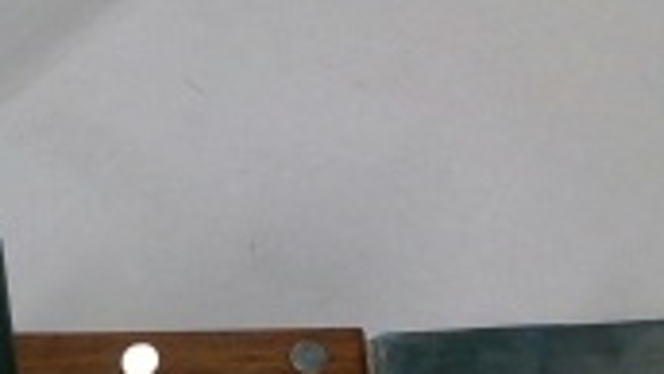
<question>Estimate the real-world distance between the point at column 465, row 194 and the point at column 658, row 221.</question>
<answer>4.1cm</answer>
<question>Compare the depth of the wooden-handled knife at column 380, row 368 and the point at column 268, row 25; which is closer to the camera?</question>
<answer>the wooden-handled knife at column 380, row 368</answer>
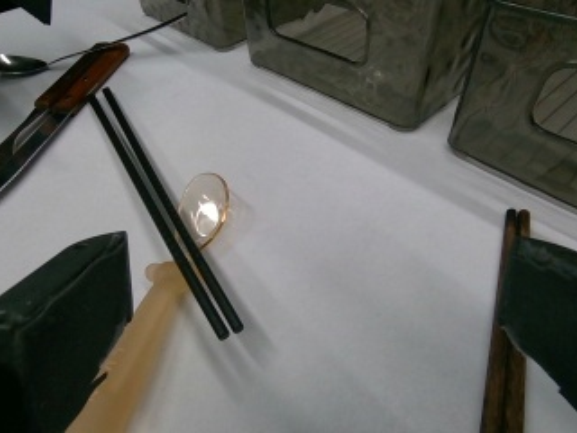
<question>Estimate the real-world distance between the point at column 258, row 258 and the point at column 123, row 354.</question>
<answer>6.8cm</answer>
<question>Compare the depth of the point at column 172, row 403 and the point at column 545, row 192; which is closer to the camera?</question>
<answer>the point at column 172, row 403</answer>
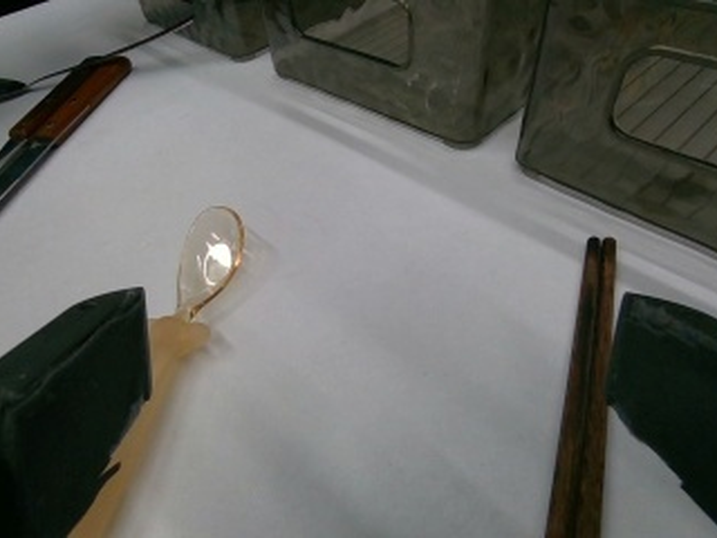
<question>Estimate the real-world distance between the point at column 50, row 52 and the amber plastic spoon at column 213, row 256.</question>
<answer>30.9cm</answer>
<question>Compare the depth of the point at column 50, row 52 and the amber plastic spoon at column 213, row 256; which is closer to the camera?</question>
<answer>the amber plastic spoon at column 213, row 256</answer>
